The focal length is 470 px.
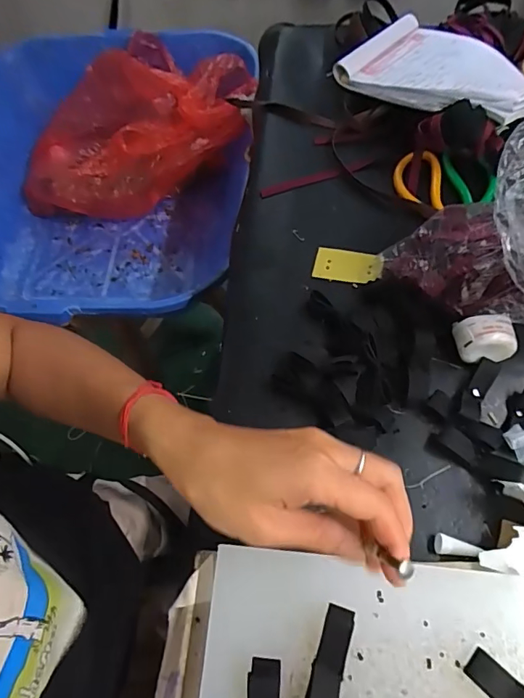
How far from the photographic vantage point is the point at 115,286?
0.818 metres

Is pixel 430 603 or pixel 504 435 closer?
pixel 430 603

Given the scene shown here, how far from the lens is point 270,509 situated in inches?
9.03

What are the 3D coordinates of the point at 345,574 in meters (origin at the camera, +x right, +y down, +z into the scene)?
(0.055, 0.147, 0.303)

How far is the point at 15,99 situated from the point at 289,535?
99.4 centimetres

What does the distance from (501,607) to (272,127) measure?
1.763 ft

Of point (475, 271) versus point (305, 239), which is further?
point (305, 239)

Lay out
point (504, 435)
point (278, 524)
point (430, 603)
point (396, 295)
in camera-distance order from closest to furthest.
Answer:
point (278, 524)
point (430, 603)
point (504, 435)
point (396, 295)

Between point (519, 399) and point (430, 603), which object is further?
point (519, 399)

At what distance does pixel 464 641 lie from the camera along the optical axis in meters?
0.284

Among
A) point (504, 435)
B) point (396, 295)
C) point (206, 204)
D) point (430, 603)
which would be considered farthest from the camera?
point (206, 204)

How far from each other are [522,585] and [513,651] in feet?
0.126

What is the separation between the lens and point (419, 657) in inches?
11.12

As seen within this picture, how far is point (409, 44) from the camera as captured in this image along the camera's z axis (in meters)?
0.560

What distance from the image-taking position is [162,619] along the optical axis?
0.407 metres

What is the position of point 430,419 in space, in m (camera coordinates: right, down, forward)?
(0.143, 0.060, 0.396)

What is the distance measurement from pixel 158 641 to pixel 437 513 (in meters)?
0.261

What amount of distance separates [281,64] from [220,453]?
0.611 meters

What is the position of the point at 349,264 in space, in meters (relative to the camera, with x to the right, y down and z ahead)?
(0.088, -0.085, 0.468)

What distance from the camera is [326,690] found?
272mm

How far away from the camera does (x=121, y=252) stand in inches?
33.77

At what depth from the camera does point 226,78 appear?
0.742 m

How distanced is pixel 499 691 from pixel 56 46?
113.3 cm
